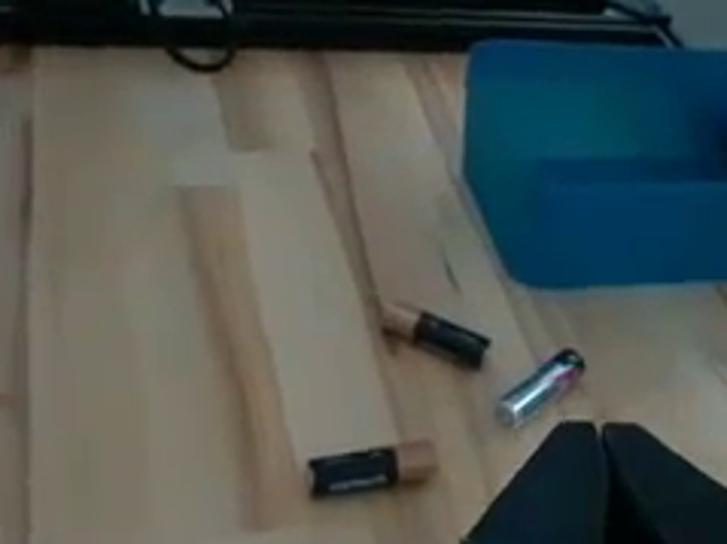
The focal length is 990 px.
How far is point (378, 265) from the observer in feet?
1.54

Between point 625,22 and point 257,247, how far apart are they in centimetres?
34.2

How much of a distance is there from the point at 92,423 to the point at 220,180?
16.1 cm

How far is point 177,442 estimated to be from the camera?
1.254 feet

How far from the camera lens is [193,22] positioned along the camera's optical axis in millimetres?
589

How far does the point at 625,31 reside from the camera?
65.5 cm

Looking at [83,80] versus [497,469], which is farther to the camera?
[83,80]

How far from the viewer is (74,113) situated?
0.54 meters

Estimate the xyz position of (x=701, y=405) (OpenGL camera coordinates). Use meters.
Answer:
(0.151, -0.060, -0.423)

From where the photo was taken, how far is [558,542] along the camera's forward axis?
7.3 centimetres

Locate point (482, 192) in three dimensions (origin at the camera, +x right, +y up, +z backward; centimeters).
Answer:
(6.2, 4.0, -50.1)

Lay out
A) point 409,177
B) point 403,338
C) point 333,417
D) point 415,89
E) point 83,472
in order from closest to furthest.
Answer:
point 83,472 → point 333,417 → point 403,338 → point 409,177 → point 415,89

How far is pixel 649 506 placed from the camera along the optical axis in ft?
0.26

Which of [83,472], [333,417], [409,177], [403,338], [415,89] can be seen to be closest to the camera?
[83,472]

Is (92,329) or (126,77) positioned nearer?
(92,329)

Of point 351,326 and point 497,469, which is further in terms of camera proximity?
point 351,326

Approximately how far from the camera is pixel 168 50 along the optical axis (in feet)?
1.94

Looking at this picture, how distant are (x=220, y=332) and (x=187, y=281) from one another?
0.117 feet

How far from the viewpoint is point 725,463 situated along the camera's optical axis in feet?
1.31

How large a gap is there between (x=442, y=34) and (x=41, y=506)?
390 mm

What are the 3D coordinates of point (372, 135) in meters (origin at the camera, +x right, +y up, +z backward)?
(0.007, 0.075, -0.553)

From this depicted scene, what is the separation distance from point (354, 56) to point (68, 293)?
25.8 cm

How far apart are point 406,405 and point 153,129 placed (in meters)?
0.22
